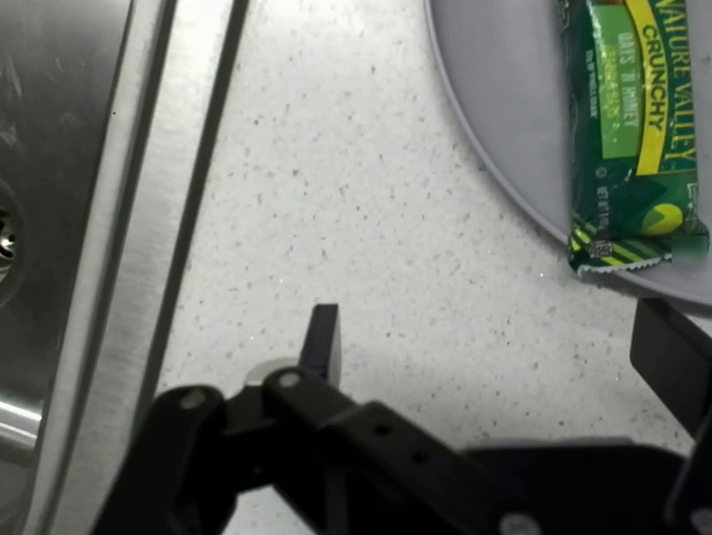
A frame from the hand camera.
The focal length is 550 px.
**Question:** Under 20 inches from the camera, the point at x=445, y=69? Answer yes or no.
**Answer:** Yes

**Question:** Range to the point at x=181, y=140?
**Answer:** 9.4 inches

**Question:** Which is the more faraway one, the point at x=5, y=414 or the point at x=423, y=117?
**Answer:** The point at x=5, y=414

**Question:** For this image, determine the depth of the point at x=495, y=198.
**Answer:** 8.8 inches

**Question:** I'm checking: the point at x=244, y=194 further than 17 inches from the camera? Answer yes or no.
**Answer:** No

